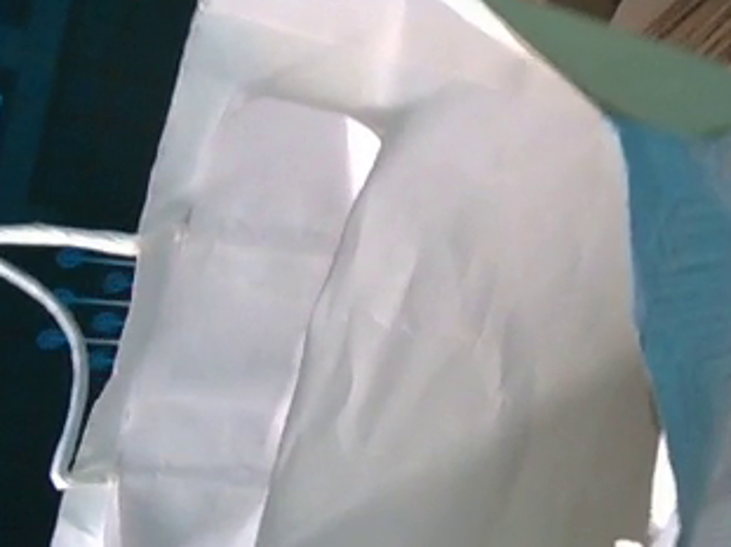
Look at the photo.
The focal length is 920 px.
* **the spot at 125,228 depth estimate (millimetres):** 778
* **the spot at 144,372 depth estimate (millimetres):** 225
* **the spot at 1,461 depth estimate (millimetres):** 819
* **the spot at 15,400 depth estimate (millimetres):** 801
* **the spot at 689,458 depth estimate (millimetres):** 86
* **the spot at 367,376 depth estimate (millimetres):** 253
